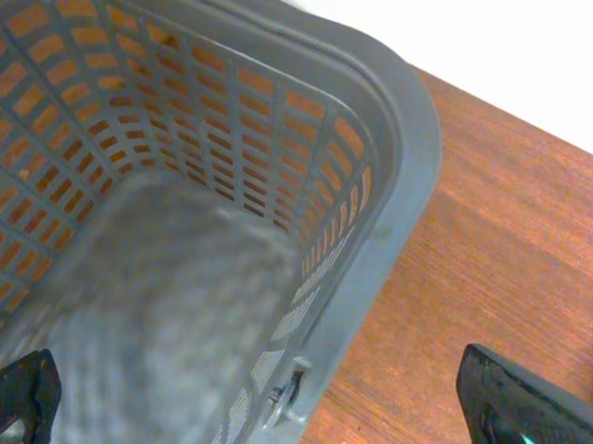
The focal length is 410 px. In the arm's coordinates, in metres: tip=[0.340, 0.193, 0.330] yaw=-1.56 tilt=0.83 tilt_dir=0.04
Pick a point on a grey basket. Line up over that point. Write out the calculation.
Grey basket: pixel (398, 138)
Going straight down, the gripper lands at: (270, 382)
Offset right in the picture ~ 0.061 m
Offset up in the picture ~ 0.103 m
Picture right, in the arm's axes = (cos(yaw), sin(yaw)) = (cos(-1.56), sin(-1.56)) = (0.011, -1.000)
Picture up, in the arm's axes = (-sin(yaw), cos(yaw)) = (1.000, 0.011)
Move = offset right * picture right + offset up * picture up = 0.061 * (0.011, -1.000) + 0.103 * (1.000, 0.011) = (0.104, -0.060) m
Goal = tip + move = (0.340, 0.193) + (0.104, -0.060) = (0.444, 0.133) m
Distance to move = sqrt(0.104**2 + (-0.060)**2) = 0.120 m
Lined up already (within 0.02 m)? 0.120 >= 0.02, so no
